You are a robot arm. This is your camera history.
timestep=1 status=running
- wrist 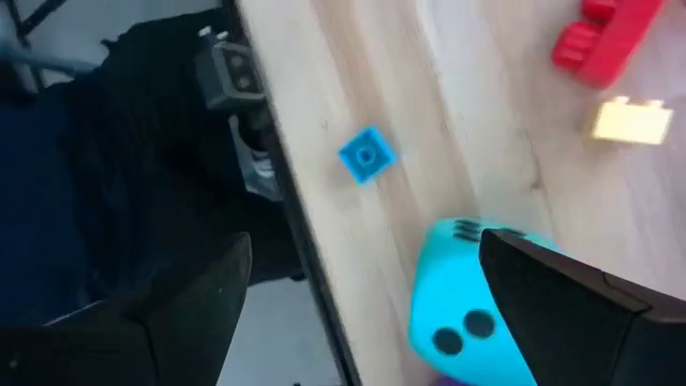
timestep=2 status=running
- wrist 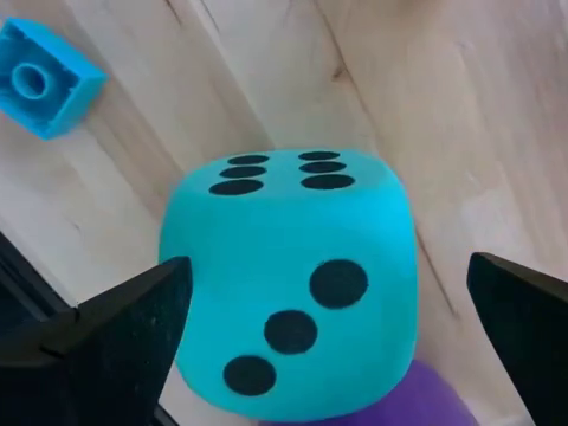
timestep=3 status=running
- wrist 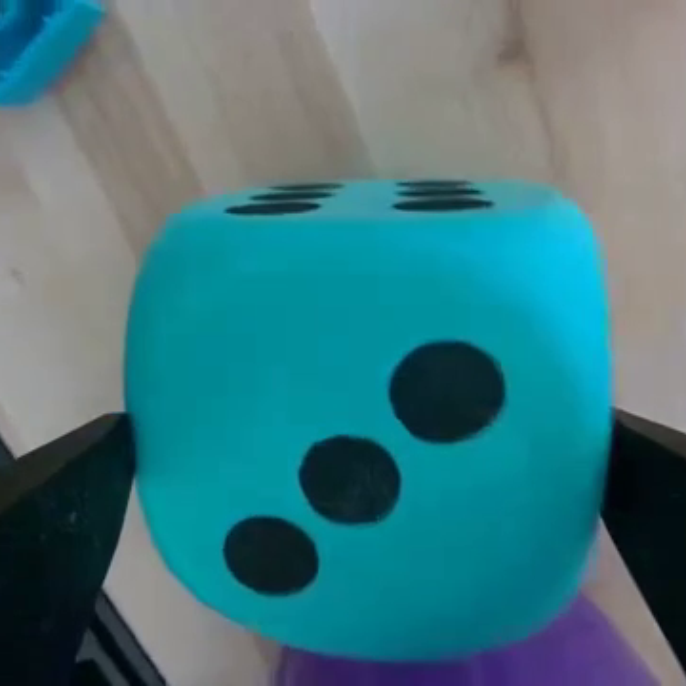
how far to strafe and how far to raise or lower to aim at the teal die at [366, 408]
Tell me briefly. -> Adjust 0.1 inches left and 0.6 inches up.
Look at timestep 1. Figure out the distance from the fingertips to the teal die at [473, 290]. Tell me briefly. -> I estimate 4.2 inches.
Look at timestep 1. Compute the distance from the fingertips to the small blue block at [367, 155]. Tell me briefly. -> Looks like 6.3 inches.
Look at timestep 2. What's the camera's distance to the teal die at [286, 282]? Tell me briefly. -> Looks like 4.3 inches.
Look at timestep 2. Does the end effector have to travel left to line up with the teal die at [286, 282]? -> Yes
